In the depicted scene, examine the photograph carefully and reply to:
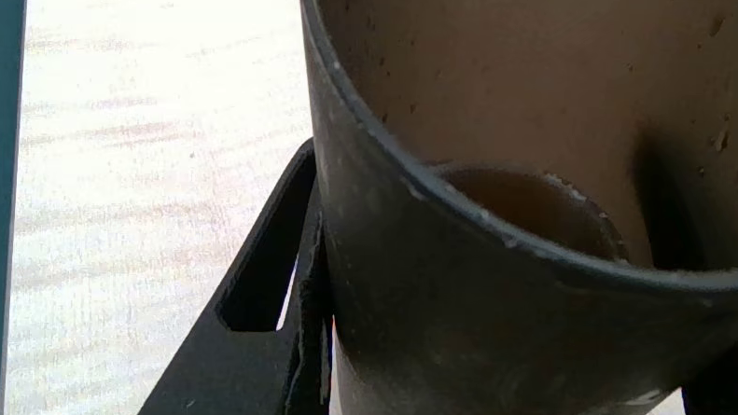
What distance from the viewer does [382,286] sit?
74 millimetres

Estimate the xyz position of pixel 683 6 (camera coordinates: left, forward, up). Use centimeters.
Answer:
(-5.3, 9.6, 3.4)

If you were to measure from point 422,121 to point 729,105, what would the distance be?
0.196ft

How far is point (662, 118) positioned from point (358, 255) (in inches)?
2.66

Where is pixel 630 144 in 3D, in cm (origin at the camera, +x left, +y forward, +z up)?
(-5.2, 11.6, 1.3)

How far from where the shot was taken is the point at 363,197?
0.214 ft

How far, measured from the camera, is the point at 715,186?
0.318 feet

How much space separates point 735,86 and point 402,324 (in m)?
0.066

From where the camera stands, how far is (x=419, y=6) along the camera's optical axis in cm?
10.8

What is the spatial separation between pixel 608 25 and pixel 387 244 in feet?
0.233

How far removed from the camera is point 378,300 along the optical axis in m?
0.078

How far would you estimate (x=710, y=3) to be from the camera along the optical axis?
0.092m

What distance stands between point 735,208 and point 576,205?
0.043m

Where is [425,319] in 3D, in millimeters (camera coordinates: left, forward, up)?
(-7, 70, -13)

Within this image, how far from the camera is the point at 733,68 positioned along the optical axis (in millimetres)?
91

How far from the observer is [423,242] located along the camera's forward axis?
60 millimetres

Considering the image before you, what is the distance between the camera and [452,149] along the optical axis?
14.0cm
